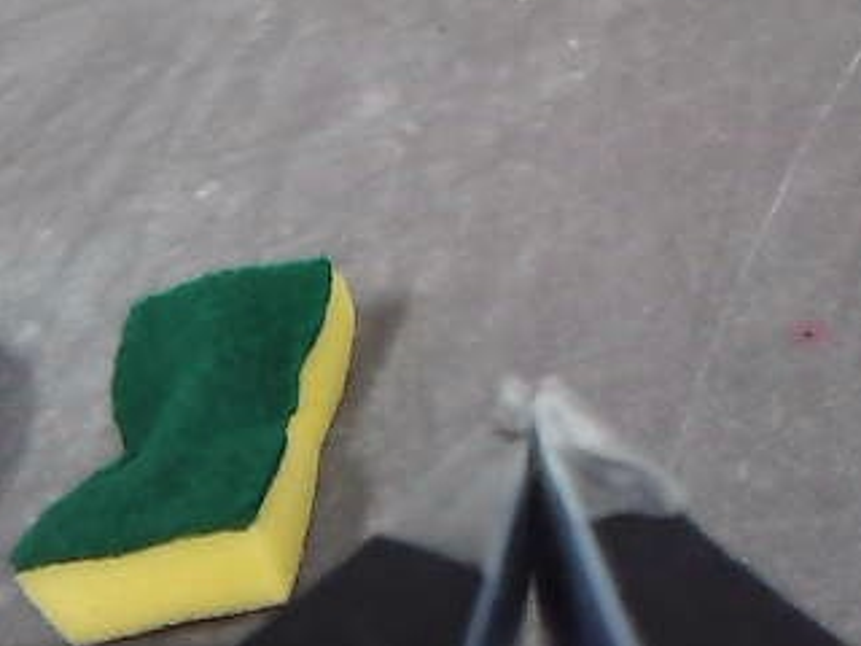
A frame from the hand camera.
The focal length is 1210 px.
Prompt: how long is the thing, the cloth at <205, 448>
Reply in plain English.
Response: Estimated 10.9 cm.

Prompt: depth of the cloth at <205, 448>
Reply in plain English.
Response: Around 29.1 cm.

